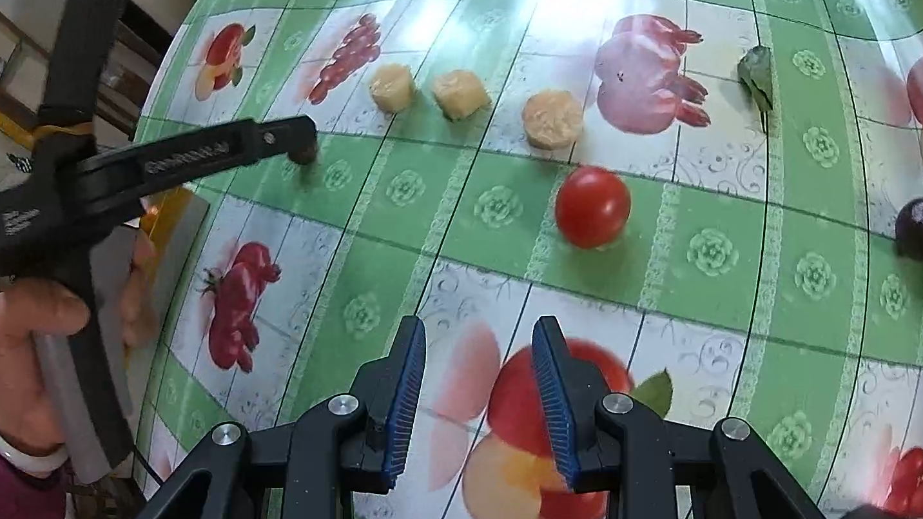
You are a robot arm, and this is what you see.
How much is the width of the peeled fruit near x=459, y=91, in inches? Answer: 1.0
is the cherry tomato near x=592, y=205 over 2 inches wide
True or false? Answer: false
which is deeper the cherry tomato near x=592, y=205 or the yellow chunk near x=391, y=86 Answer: yellow chunk
